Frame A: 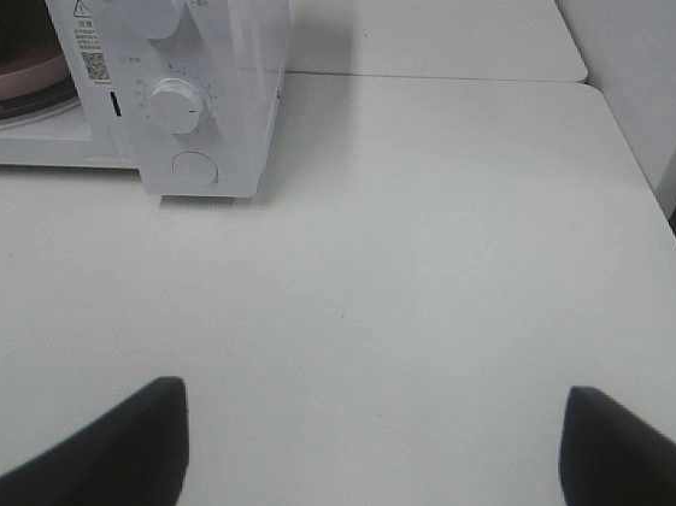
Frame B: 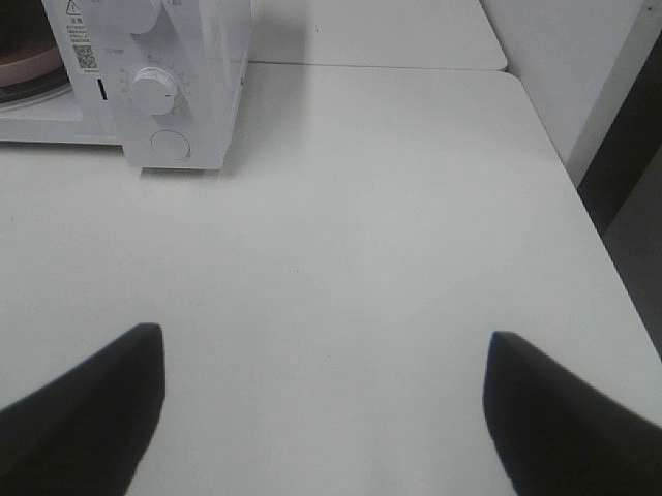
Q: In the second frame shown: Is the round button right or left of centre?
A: left
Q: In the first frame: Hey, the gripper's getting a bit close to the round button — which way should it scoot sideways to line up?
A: left
